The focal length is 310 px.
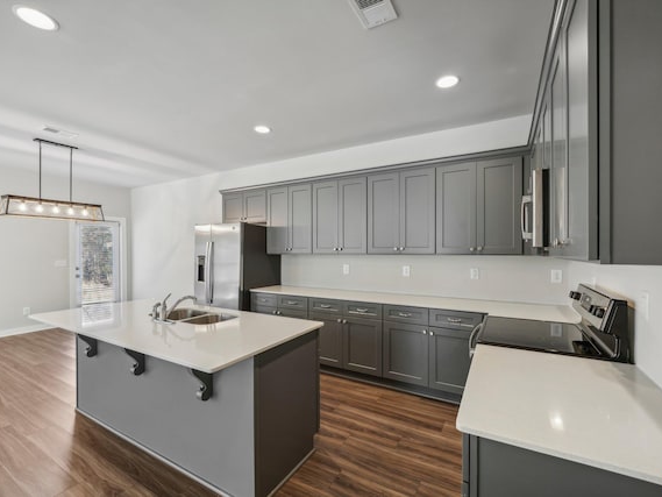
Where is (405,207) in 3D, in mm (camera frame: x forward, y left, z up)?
(3280, -804, 436)

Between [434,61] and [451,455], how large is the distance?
271cm

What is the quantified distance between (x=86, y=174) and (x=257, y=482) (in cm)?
573

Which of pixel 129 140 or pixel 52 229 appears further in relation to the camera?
pixel 52 229

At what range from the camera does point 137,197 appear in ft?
21.0

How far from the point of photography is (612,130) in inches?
30.8

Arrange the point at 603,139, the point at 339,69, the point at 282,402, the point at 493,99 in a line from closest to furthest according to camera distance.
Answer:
the point at 603,139 → the point at 282,402 → the point at 339,69 → the point at 493,99

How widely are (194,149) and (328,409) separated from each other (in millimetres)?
3407

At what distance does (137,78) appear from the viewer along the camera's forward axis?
2.35m

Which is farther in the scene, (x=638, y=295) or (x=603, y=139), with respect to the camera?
(x=638, y=295)

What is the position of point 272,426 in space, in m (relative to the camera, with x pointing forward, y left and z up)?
(1.80, 0.33, -1.03)

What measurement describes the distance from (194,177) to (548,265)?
5342 mm

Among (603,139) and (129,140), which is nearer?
(603,139)

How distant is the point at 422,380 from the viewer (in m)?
2.87

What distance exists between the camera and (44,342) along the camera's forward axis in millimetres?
4785

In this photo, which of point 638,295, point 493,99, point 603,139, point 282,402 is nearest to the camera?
point 603,139

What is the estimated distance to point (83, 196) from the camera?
19.0ft

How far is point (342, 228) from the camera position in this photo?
3.67 meters

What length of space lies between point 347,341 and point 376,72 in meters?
2.51

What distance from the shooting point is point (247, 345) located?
172 cm

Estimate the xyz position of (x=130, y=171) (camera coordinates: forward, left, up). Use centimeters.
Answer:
(508, 322, 124)

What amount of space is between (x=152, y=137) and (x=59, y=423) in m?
2.86

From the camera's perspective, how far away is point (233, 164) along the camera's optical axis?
4.71 meters
